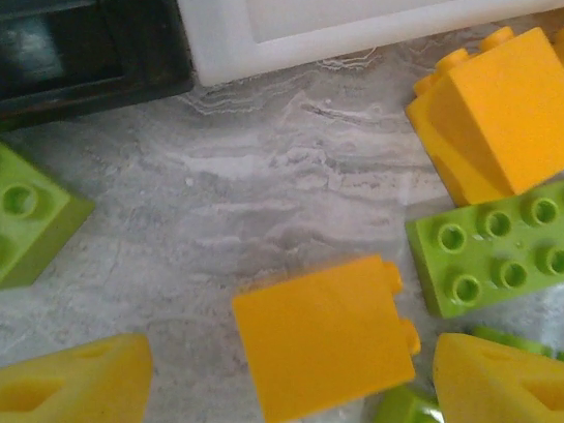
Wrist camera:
nearer of the point at (337, 200) and the single orange-yellow brick seen at (323, 337): the single orange-yellow brick seen at (323, 337)
estimated depth of the desk seen at (262, 184): 5.2 inches
camera depth of the long lime green plate seen at (514, 250): 5.0 inches
